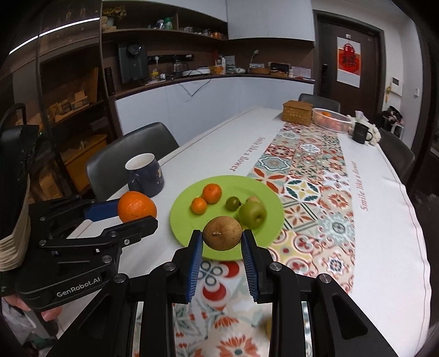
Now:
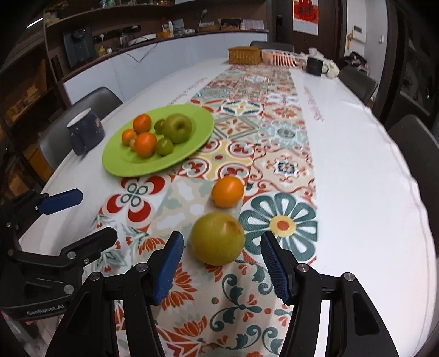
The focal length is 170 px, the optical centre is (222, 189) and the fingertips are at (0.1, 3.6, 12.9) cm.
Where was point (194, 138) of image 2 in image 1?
[266, 227]
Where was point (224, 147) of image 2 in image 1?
[290, 240]
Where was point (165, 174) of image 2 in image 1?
[239, 259]
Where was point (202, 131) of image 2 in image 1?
[274, 221]
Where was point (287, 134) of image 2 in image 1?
[339, 228]
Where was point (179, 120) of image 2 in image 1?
[257, 210]
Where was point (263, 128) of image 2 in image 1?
[321, 220]
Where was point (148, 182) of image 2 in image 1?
[222, 264]
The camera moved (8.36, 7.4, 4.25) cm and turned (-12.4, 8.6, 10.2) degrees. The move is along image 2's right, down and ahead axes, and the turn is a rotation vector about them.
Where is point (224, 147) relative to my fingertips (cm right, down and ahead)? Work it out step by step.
Same point in image 1: (290, 240)
Lens distortion: too large to triangulate
Depth by eye ≈ 26.0 cm
Right of the camera = (x - centre x) × depth / focal length = (224 - 222) × 26.0 / 170 = 0.3 cm
Down from the camera = (y - centre y) × depth / focal length = (147 - 189) × 26.0 / 170 = -6.4 cm
Offset = (right, down, depth) - fingertips = (0.3, -6.4, 26.0) - (0.1, 3.6, 12.9) = (0.2, -10.0, 13.1) cm
Between the fingers? no
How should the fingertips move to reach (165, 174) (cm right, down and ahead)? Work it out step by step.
Same point in image 1: (239, 259)
Lens distortion: too large to triangulate
Depth by eye ≈ 23.4 cm
Right of the camera ≈ -8.1 cm
Down from the camera ≈ -2.1 cm
Offset = (right, down, depth) - fingertips = (-8.1, -2.1, 23.4) - (0.1, 3.6, 12.9) = (-8.2, -5.7, 10.5) cm
Between the fingers? no
